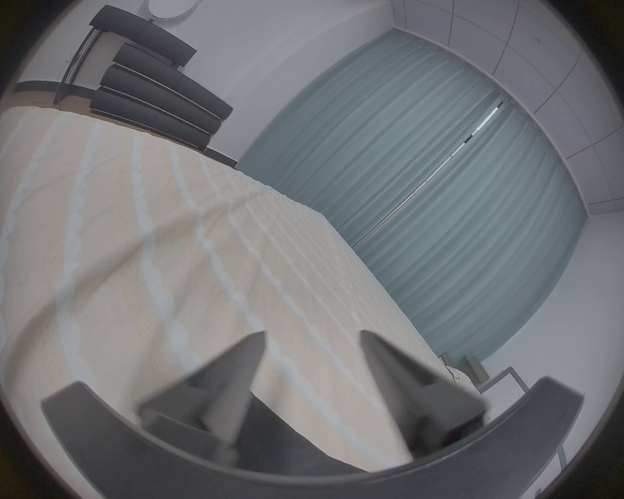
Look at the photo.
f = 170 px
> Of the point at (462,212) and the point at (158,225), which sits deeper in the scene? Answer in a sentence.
That's the point at (462,212).
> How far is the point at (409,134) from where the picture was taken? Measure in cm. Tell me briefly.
113.9 centimetres from the camera.
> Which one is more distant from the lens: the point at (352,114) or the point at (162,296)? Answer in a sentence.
That's the point at (352,114).
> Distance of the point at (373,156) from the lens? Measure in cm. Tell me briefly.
About 126.8 centimetres from the camera.
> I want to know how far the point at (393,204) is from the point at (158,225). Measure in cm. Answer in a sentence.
They're about 140.3 centimetres apart.
